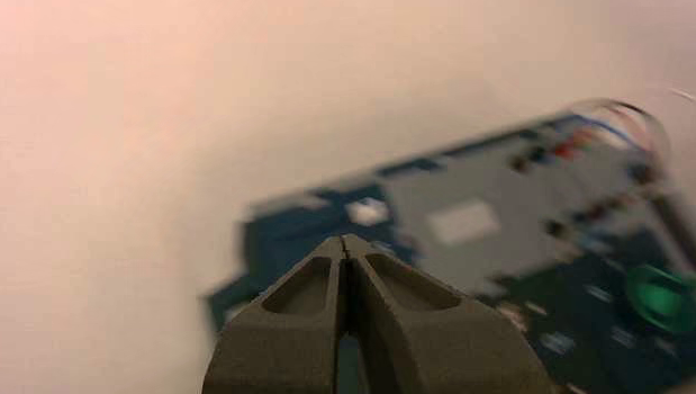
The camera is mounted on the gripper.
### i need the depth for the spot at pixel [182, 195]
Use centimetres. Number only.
41.1

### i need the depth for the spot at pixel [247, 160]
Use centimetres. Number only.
43.6

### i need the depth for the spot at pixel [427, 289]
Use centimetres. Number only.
10.1

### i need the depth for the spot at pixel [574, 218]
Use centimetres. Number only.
38.8

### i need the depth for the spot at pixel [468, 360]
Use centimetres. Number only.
7.6

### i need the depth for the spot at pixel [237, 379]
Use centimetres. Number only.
7.1

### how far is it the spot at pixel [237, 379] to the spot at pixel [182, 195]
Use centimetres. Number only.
36.4

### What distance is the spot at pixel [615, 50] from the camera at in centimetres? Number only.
59.0

